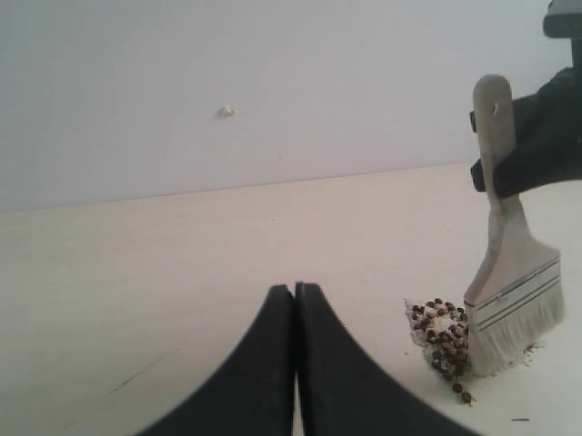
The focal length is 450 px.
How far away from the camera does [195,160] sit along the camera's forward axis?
668 mm

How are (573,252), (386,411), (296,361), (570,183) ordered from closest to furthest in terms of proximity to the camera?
(386,411) → (296,361) → (573,252) → (570,183)

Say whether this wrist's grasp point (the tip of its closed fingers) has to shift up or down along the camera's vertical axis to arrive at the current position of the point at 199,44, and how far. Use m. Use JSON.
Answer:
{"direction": "up", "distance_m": 0.236}

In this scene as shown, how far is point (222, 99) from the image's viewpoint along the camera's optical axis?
0.639 m

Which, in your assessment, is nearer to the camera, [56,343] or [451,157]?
[56,343]

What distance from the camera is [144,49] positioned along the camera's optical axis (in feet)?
1.896

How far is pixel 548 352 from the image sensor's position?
401mm

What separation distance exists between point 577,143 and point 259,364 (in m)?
0.217

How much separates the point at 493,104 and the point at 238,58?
452mm

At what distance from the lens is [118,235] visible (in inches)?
22.40

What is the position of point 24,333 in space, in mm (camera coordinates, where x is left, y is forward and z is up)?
(240, 409, -123)

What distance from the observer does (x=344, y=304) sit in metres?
0.454

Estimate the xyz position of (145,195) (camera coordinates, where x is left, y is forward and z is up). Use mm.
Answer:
(215, 668, 3)

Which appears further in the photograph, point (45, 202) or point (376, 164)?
point (376, 164)

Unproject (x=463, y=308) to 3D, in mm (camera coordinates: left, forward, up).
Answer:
(-175, 454, -111)

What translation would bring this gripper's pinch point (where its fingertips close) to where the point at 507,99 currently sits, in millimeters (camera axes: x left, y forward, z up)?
(-111, 113, 83)

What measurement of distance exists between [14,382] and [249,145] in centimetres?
42.8

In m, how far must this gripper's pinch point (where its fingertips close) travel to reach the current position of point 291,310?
0.021

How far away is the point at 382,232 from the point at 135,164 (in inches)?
14.13

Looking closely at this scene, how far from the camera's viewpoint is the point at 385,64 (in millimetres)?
694

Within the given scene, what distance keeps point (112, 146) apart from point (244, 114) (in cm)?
18.9

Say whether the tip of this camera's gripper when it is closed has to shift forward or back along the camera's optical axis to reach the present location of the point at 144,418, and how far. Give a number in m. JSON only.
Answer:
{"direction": "forward", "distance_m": 0.214}

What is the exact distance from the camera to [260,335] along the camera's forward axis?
89 millimetres

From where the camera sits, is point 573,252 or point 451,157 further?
point 451,157

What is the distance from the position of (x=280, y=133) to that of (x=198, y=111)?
130 mm

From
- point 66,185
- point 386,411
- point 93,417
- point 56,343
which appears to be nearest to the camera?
point 386,411

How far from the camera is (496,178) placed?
245 mm
